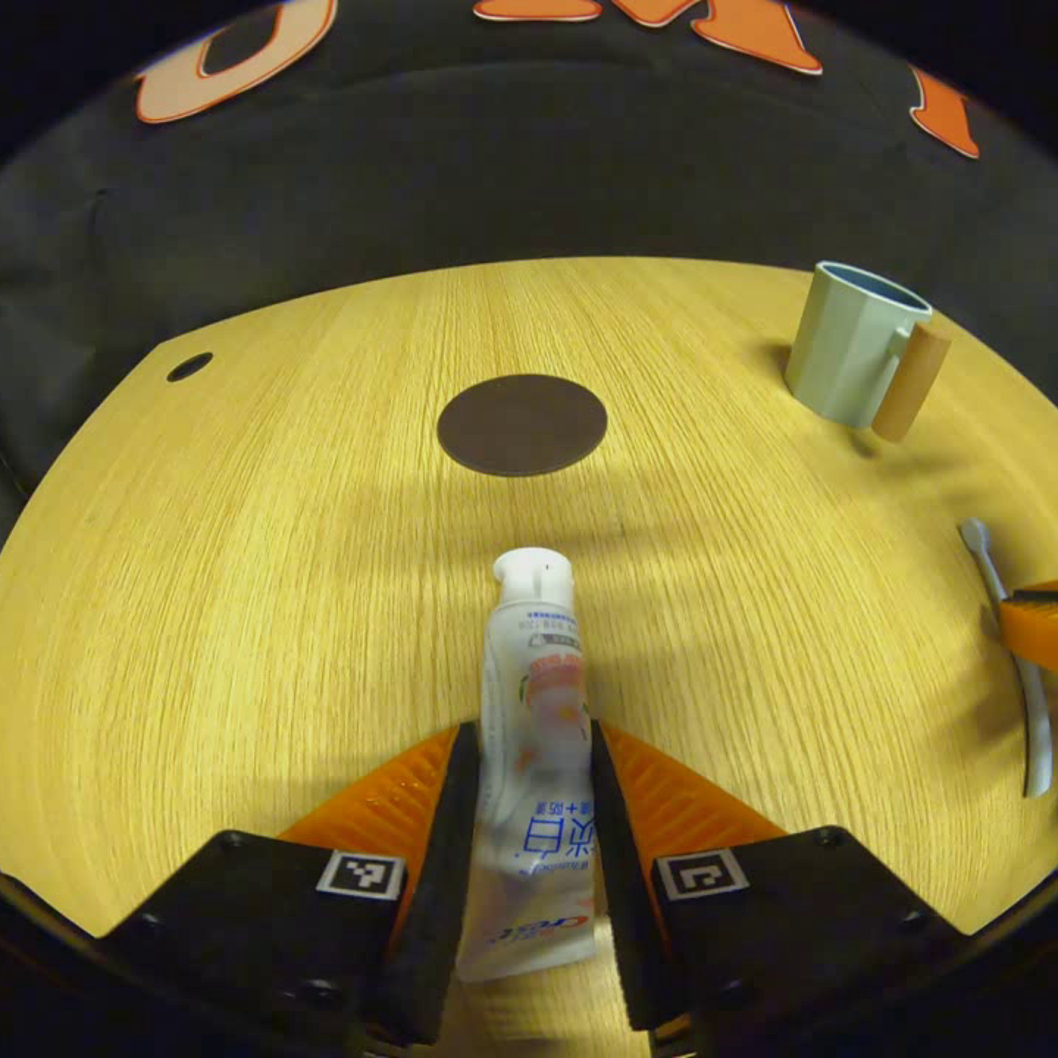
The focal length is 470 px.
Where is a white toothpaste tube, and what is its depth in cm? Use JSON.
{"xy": [534, 842], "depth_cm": 10.4}
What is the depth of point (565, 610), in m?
0.155
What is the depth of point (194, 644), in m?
0.166
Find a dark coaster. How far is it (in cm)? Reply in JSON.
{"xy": [526, 420], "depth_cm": 23.7}
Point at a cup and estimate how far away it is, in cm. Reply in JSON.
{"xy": [866, 335], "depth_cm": 17.5}
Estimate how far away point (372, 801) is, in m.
0.097
